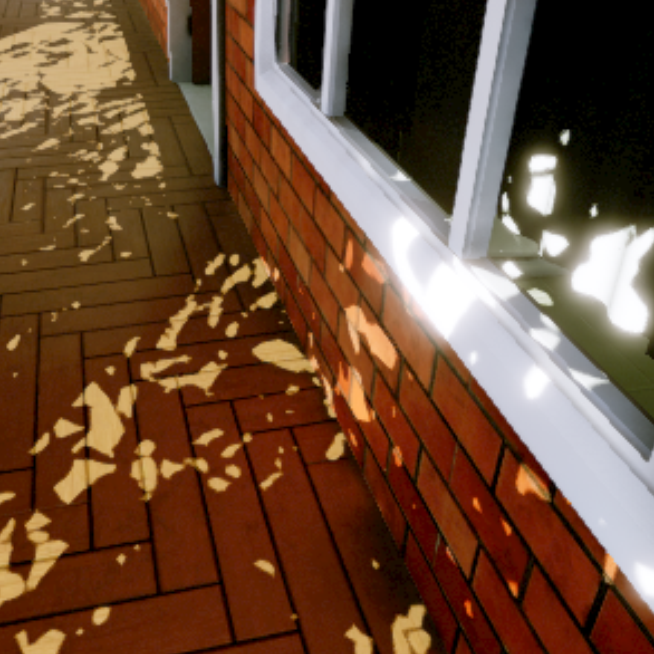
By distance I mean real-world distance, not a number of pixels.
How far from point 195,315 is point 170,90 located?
2474mm

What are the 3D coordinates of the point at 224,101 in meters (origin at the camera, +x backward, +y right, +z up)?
(-3.06, -0.47, 1.02)

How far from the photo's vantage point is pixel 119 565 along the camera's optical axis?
1731 mm

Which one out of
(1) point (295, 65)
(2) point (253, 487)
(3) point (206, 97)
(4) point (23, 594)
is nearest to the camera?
(4) point (23, 594)

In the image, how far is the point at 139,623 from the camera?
1632 millimetres

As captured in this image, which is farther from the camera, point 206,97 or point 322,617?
point 206,97

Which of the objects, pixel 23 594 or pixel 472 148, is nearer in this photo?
pixel 472 148

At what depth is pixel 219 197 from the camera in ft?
10.6

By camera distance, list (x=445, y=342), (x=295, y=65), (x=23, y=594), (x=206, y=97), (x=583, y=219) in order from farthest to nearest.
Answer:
(x=206, y=97), (x=295, y=65), (x=23, y=594), (x=445, y=342), (x=583, y=219)

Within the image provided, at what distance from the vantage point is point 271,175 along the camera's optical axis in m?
2.49

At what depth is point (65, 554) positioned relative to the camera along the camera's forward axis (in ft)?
5.69

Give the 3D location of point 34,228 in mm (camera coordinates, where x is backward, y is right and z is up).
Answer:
(-2899, -1264, 422)

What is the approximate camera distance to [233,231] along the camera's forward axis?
9.83ft

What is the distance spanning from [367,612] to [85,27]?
545 centimetres

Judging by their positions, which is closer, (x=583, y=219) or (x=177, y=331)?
(x=583, y=219)

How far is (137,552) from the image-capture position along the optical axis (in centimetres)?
176

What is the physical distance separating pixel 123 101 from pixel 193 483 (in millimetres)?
3031

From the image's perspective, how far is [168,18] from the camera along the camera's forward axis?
428 centimetres

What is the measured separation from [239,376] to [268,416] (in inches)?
7.6

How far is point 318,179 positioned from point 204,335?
2.40ft

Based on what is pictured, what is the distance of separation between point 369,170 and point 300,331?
2.89ft

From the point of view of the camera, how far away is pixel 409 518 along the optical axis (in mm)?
1754

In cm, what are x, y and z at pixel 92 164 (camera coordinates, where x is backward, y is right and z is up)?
(-344, -121, 83)
